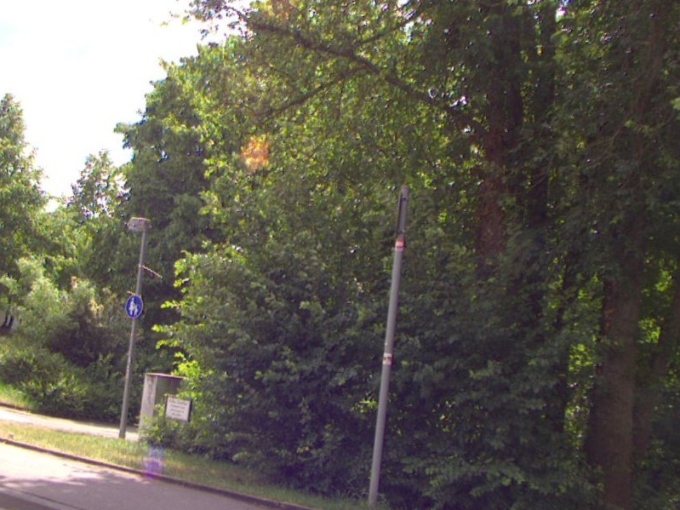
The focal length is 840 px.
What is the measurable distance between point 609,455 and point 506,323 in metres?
2.05

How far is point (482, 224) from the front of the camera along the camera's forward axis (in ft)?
35.4

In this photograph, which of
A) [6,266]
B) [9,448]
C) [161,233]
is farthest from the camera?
[6,266]

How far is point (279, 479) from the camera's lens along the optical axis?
936cm

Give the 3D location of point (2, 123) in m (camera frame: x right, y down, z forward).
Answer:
(-11.47, -4.40, 27.56)

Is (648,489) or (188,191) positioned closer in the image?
(648,489)

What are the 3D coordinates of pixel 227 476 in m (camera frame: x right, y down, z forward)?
(-1.30, 2.48, 9.62)

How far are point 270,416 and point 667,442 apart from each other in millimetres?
6180

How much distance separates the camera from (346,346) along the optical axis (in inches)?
344

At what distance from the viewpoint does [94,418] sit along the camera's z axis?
19770 millimetres

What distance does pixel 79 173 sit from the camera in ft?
116

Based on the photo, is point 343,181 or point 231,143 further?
point 343,181

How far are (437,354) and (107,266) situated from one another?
20207 mm

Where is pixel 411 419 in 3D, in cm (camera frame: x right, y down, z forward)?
(71, 164, 891)

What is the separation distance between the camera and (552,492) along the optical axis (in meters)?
8.25

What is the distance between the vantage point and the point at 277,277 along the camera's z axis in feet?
32.2

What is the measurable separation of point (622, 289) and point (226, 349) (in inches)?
164

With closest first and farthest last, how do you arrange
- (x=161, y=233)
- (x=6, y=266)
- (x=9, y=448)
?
(x=9, y=448)
(x=161, y=233)
(x=6, y=266)

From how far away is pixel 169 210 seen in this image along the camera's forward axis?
79.7ft

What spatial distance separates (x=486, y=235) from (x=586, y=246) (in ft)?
5.35

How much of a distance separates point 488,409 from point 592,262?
1.89 metres

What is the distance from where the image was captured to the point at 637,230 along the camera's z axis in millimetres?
9810
